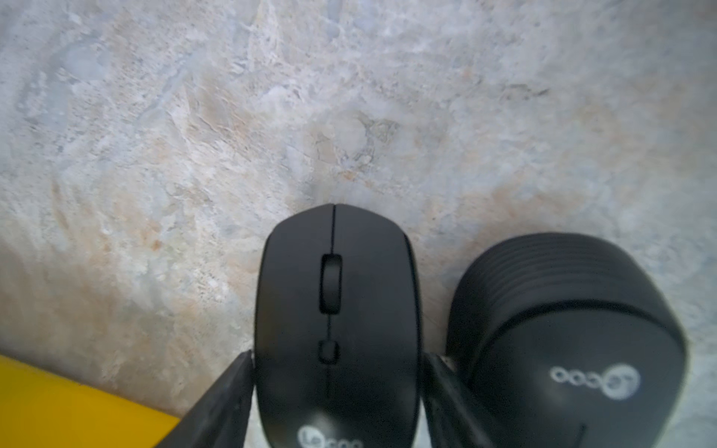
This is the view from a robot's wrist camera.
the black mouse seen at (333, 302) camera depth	0.080 m
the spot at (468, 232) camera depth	0.094 m
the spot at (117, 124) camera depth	0.108 m
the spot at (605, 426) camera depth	0.065 m
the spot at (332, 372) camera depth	0.077 m
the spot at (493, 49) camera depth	0.085 m
